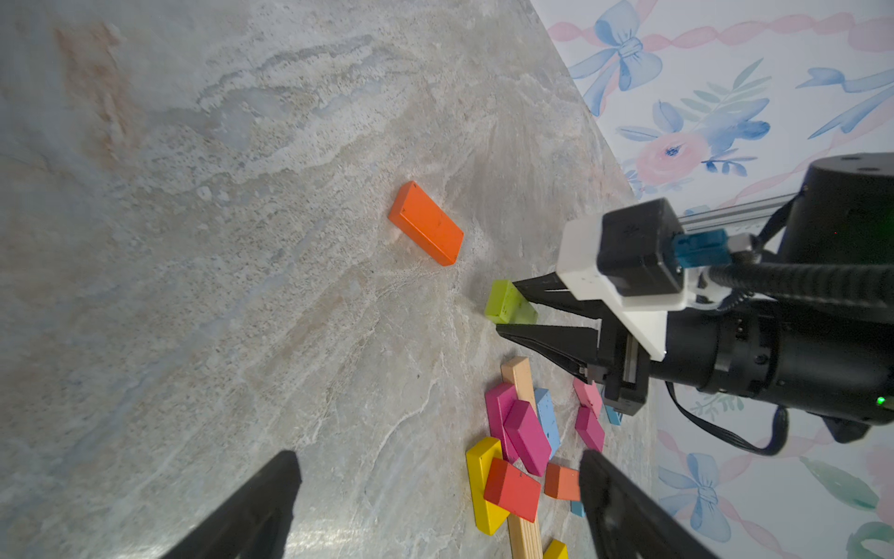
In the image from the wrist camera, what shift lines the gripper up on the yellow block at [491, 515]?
Right by 1.6 inches and down by 7.0 inches

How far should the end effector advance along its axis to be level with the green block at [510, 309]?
Approximately 6.0 inches

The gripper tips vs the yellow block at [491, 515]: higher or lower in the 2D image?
Higher

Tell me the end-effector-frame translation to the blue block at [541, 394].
Right by 4.2 inches, down by 6.2 inches and forward by 7.2 inches

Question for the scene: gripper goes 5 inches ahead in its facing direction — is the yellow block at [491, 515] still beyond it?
Nope

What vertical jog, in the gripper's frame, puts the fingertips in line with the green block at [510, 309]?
Down by 1.6 inches

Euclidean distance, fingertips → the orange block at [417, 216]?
Approximately 6.3 inches

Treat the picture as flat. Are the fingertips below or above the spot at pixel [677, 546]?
Above

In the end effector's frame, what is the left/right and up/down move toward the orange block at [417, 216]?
Left by 0.6 inches and up by 1.1 inches

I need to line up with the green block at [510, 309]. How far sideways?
Right by 2.2 inches

